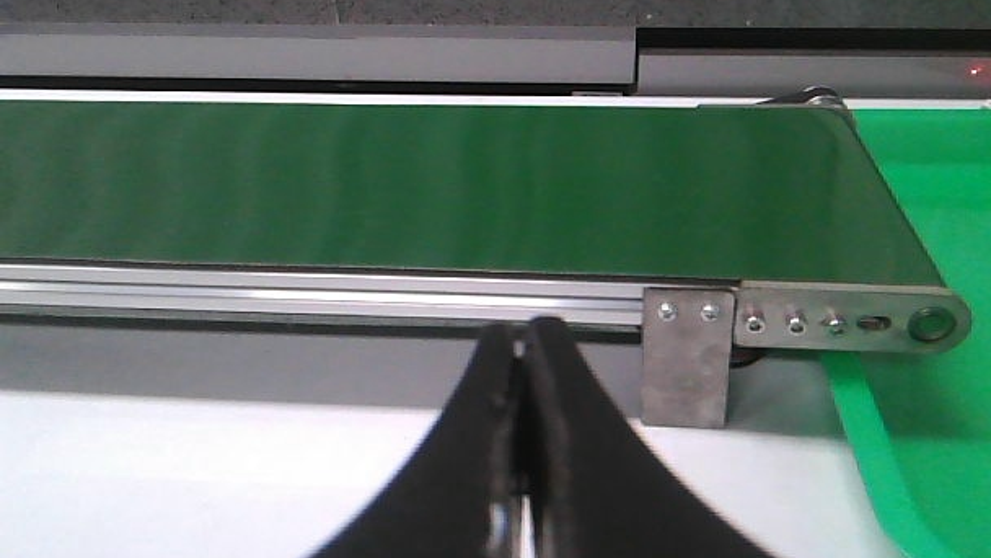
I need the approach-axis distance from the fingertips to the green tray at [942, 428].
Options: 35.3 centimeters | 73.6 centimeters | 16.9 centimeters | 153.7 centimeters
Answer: 16.9 centimeters
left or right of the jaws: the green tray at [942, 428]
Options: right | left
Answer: right
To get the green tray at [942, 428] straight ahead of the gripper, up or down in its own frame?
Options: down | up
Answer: down
